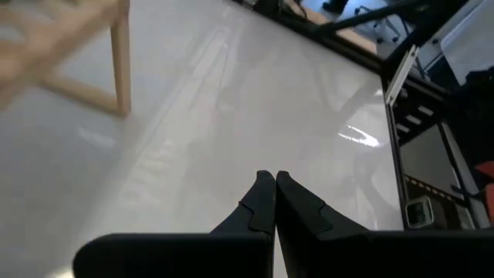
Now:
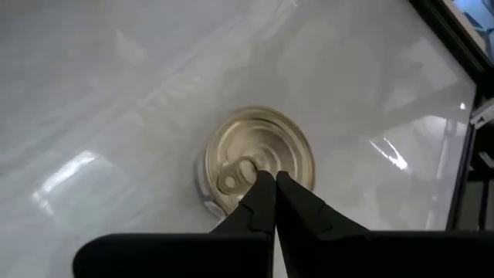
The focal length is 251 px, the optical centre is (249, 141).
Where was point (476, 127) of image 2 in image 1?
[391, 105]
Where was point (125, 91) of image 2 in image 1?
[178, 176]
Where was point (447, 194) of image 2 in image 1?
[389, 156]
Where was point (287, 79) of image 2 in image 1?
[260, 128]
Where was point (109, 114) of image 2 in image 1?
[177, 192]
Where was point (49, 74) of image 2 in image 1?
[138, 184]
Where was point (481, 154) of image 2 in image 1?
[406, 117]
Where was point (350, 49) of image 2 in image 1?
[289, 91]
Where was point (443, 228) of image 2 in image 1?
[395, 179]
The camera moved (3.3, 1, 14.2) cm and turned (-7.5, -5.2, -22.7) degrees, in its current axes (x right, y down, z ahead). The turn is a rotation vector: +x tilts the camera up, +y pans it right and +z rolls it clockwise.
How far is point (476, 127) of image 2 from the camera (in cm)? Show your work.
Same point in image 1: (391, 105)
Lens distortion: small
Corrected for the turn = (391, 105) rotated by (7.5, 5.2, 22.7) degrees = (434, 136)
Parallax in x = 434 - 476 = -42 px
Pixels from centre = 434 - 249 = 185 px
Depth = (focal length × move right - pixels from centre × move ahead) / parallax = (251 × 3.3 - 185 × 14.2) / (-42) = (828.3 - 2627) / (-42) = -1798.7 / (-42) = 42.8 cm
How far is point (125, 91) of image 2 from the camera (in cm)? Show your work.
Same point in image 1: (178, 176)
Lens distortion: small
Corrected for the turn = (178, 176) rotated by (7.5, 5.2, 22.7) degrees = (200, 118)
Parallax in x = 200 - 125 = 75 px
Pixels from centre = 200 - 249 = -49 px
Depth = (focal length × move right - pixels from centre × move ahead) / parallax = (251 × 3.3 - (-49) × 14.2) / 75 = (828.3 - (-695.8)) / 75 = 1524.1 / 75 = 20.3 cm
